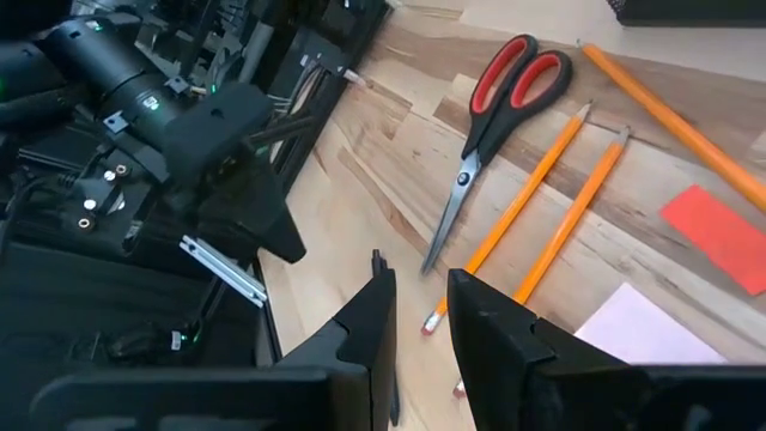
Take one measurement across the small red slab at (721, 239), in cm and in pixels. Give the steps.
Physical size: about 2.1 cm
Edges: (707, 257), (741, 217)
Size in the image = sqrt((741 - 707)^2 + (257 - 217)^2) = 52 px
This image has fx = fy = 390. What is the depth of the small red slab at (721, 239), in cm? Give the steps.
Depth = focal length * physical size / size in the image = 390 * 2.1 / 52 = 15.8 cm
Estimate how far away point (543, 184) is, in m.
0.249
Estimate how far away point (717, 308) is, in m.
0.163
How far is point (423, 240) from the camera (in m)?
0.323
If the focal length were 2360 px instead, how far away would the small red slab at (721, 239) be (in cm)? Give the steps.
Depth = focal length * physical size / size in the image = 2360 * 2.1 / 52 = 95.3 cm
